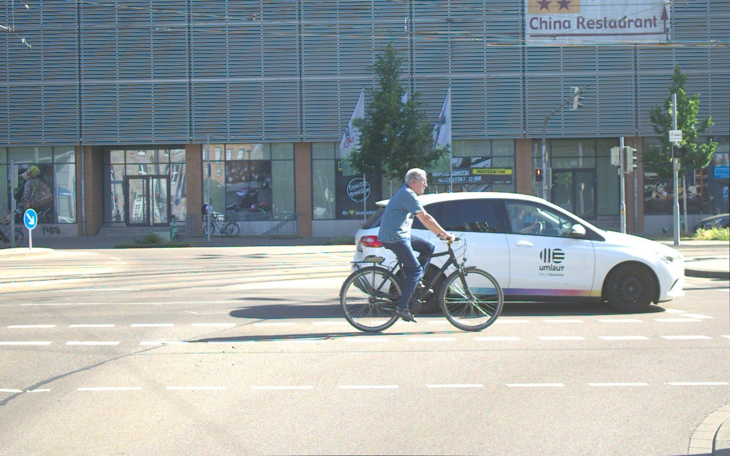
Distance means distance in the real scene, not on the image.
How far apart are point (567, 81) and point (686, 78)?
8.75 metres

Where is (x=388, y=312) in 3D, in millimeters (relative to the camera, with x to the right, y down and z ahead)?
(277, 966, 14208)

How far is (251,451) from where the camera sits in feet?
25.9

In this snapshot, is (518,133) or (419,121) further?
(518,133)

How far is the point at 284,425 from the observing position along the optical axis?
892cm

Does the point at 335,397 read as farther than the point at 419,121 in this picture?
No

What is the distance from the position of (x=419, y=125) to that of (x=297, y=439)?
46.5m

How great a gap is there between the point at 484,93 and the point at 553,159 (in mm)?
5380

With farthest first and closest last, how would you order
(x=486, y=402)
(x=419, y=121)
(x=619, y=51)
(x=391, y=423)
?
1. (x=619, y=51)
2. (x=419, y=121)
3. (x=486, y=402)
4. (x=391, y=423)

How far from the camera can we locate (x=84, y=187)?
6395 centimetres

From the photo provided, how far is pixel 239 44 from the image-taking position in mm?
62983

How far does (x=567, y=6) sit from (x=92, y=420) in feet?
183

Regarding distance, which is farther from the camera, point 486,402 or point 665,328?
point 665,328

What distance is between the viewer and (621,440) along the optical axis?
8.47 m

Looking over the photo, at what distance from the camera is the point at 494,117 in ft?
205

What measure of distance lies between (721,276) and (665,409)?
47.7 feet

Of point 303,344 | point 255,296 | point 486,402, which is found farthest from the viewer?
point 255,296

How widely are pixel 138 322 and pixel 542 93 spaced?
48946 millimetres

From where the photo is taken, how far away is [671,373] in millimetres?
11485

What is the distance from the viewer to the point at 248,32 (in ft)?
207

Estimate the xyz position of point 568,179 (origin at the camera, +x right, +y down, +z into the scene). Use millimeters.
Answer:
(10278, -2168, 65125)

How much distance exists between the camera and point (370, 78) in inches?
2469

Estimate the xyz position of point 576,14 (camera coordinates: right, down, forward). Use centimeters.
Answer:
(1020, -991, 6220)
